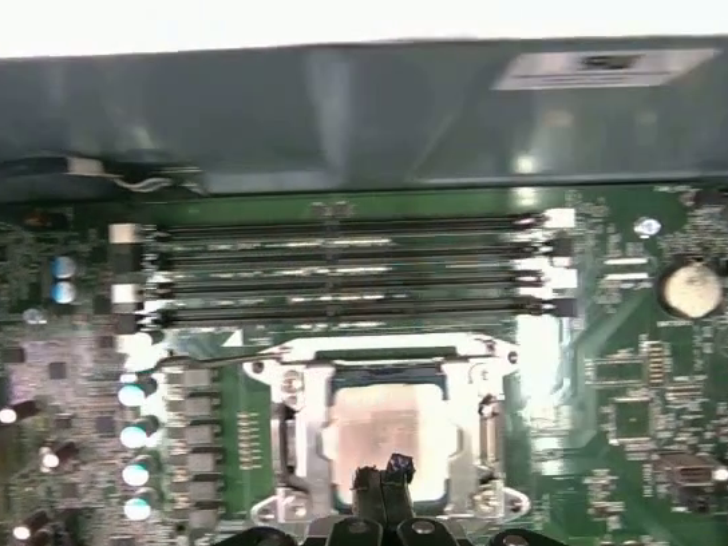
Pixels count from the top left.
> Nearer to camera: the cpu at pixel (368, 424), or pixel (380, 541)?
Pixel (380, 541)
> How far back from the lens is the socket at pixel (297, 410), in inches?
7.6 in
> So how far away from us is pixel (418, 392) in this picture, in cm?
19.1 cm
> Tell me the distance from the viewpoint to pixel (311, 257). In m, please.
0.197 m
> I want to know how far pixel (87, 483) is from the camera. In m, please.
0.194 m
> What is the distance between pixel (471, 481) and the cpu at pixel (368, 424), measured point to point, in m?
0.043 m
